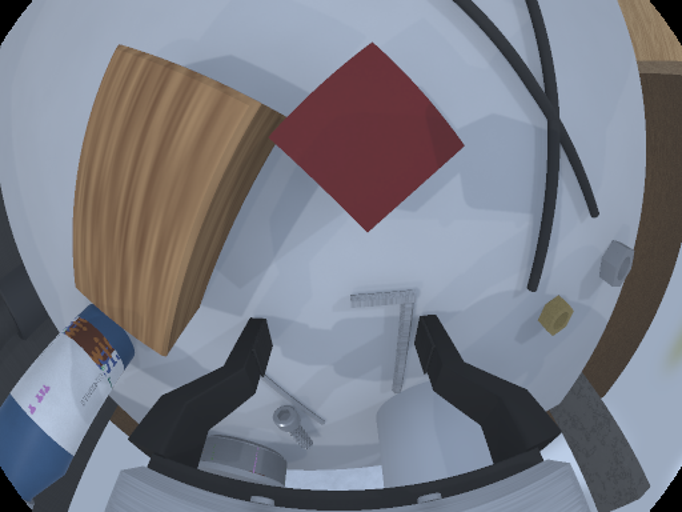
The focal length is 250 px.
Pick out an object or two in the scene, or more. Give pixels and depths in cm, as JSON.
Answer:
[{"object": "nut", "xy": [553, 312], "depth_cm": 9.6}, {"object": "mug", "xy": [426, 439], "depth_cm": 9.3}, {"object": "block", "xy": [161, 190], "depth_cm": 4.4}, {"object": "bolt", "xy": [289, 423], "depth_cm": 11.9}, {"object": "cube", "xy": [368, 136], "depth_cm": 4.6}, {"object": "hex key", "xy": [402, 327], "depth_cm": 9.9}]

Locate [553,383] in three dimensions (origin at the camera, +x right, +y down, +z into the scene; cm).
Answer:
(19.3, 11.5, 14.6)

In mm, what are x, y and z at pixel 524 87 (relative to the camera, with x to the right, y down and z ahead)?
(70, -64, 61)

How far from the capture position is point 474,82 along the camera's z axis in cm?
6.2

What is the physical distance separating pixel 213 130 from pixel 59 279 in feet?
0.623

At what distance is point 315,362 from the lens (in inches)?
4.47

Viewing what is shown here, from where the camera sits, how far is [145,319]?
0.197 feet

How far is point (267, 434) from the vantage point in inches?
6.04

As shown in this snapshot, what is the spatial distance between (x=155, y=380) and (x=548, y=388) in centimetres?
32.8

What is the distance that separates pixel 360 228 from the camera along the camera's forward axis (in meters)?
0.085

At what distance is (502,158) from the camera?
0.242 ft

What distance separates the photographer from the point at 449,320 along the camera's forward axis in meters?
0.104

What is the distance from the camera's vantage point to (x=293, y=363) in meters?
0.114
